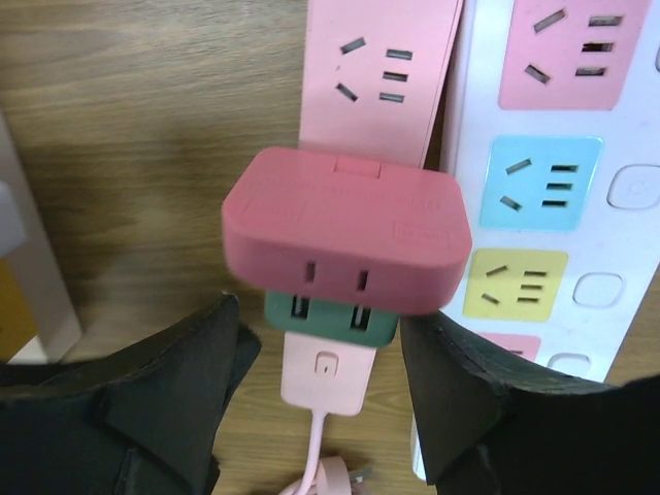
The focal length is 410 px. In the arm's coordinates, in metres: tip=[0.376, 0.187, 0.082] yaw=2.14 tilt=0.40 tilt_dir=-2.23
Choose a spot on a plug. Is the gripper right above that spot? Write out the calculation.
Plug: pixel (333, 320)
Where the gripper would land: (336, 240)
Error right in the image ≈ 0.009 m
Error up in the image ≈ 0.013 m, ignoring height (the point only appears below the landing spot because of the viewpoint)
Image right, in the arm's axes = (cos(yaw), sin(yaw)) = (cos(2.14), sin(2.14)) = (-0.539, 0.842)
Image up, in the arm's axes = (-sin(yaw), cos(yaw)) = (-0.842, -0.539)
Move = error right * image right + error up * image up = 0.009 * (-0.539, 0.842) + 0.013 * (-0.842, -0.539) = (-0.016, 0.001) m
New position = tip + move = (0.376, 0.187) + (-0.016, 0.001) = (0.360, 0.188) m
Distance to move = sqrt((-0.016)^2 + 0.001^2) = 0.016 m
Lined up (within 0.02 m)? 0.016 < 0.02, so yes
